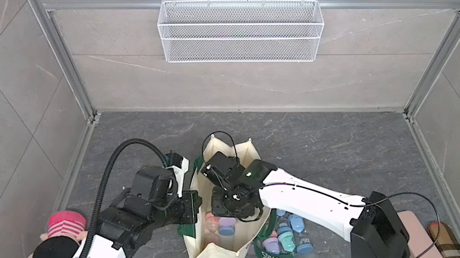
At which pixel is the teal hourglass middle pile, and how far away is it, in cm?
(285, 237), 89.1 cm
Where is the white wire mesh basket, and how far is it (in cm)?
(209, 37), 89.9 cm
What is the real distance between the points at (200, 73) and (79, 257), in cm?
79.5
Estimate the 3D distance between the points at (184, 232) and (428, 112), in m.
0.984
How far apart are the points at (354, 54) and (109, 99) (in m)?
0.865
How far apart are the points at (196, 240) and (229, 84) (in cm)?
62.4
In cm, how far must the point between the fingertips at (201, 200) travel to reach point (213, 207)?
3.3
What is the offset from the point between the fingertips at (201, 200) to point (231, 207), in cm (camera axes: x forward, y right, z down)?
-3.8, 7.1, 0.9
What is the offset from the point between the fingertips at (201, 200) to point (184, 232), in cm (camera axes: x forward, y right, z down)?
-7.7, -2.7, 5.4
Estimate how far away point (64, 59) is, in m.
1.061
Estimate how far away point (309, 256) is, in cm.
89.7
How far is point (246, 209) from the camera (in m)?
0.799
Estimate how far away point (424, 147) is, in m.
1.202
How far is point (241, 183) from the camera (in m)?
0.629
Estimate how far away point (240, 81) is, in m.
1.182
